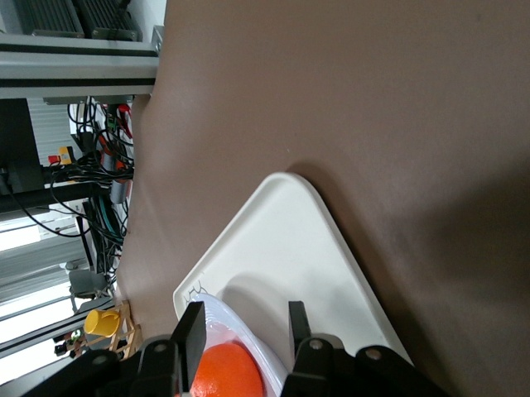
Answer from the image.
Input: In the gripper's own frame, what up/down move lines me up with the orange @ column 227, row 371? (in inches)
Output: Move 4.3in down.
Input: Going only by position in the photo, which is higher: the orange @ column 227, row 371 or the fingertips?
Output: In the photo, the fingertips appear higher than the orange @ column 227, row 371.
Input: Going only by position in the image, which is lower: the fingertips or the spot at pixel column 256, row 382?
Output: In the image, the spot at pixel column 256, row 382 appears lower than the fingertips.
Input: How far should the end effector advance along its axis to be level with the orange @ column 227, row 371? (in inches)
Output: Close to 4.4in.
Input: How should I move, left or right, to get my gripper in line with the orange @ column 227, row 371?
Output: From what I can see, left.
